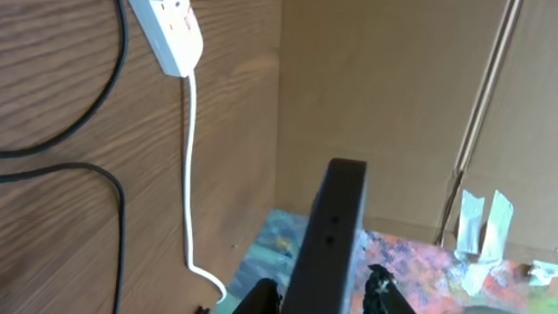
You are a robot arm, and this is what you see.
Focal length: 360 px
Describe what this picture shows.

A black gripper reaches in from the bottom edge over a brown wood-look surface with black cables and a white corded power strip, beside a large piece of cardboard and a colourful patterned surface.

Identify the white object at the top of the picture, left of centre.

It looks like the end of a white power strip with a white cord coming out of it.

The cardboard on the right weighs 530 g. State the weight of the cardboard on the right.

530 g.

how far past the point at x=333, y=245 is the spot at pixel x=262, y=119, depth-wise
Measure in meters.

approximately 0.700 metres

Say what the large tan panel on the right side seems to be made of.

Cardboard.

